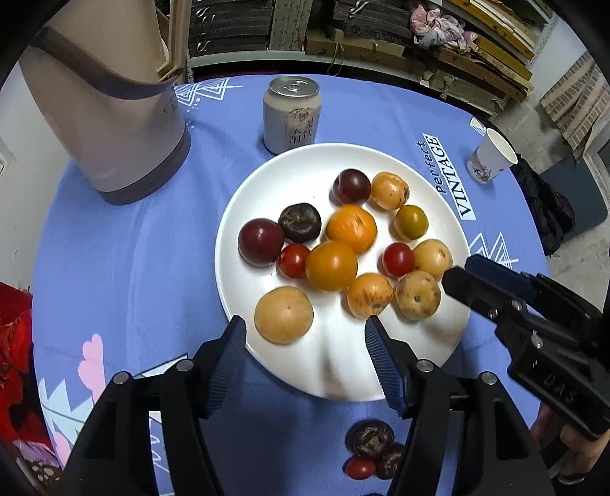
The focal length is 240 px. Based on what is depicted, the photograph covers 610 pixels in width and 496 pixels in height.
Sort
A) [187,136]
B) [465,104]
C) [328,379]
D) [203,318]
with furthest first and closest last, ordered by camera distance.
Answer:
[465,104]
[187,136]
[203,318]
[328,379]

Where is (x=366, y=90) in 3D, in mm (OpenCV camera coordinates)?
(114, -320, 347)

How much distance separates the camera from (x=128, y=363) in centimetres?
16.7

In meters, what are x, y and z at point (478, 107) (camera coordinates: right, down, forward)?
(1.019, -0.906, 0.880)

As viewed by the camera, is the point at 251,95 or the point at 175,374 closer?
the point at 175,374

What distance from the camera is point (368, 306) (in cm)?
18.2

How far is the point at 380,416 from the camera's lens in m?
0.181

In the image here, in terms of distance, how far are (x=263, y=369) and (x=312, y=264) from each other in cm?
10.2

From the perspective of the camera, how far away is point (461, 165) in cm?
31.5

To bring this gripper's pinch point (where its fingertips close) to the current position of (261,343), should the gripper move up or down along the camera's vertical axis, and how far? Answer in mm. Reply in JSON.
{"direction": "down", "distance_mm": 29}

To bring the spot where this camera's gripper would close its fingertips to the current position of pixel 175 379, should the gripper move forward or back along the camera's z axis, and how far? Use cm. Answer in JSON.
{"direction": "back", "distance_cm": 6.6}

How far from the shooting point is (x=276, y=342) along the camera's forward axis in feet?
0.569

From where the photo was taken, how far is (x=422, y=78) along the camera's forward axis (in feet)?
2.783

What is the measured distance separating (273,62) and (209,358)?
1264 mm

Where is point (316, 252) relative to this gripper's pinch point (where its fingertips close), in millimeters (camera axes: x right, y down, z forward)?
(8, -40, 37)

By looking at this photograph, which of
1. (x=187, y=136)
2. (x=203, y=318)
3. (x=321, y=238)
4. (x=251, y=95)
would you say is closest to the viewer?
(x=203, y=318)

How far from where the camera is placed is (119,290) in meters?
0.190

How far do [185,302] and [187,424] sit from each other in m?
0.171

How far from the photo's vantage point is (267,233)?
0.183 meters

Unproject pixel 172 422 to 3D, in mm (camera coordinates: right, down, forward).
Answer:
(-38, 46, 46)

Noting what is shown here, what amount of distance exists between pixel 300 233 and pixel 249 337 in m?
0.096

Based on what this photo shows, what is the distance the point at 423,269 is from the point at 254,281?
0.512ft

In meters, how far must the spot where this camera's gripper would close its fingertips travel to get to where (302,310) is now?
0.042

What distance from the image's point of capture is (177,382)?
0.205ft

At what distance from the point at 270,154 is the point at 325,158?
71 mm

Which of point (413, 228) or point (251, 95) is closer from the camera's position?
point (413, 228)

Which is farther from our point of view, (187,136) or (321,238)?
(187,136)
